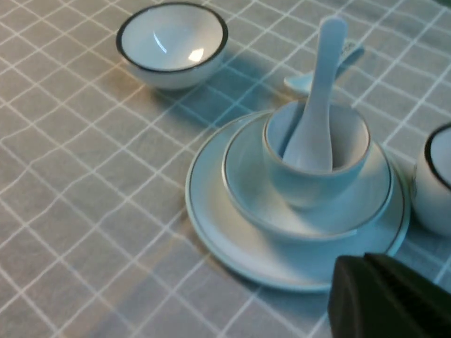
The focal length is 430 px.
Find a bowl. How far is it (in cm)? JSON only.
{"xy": [173, 35], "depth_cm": 46.9}
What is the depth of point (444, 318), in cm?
8.5
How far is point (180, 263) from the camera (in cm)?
34.7
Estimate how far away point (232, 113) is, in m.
0.44
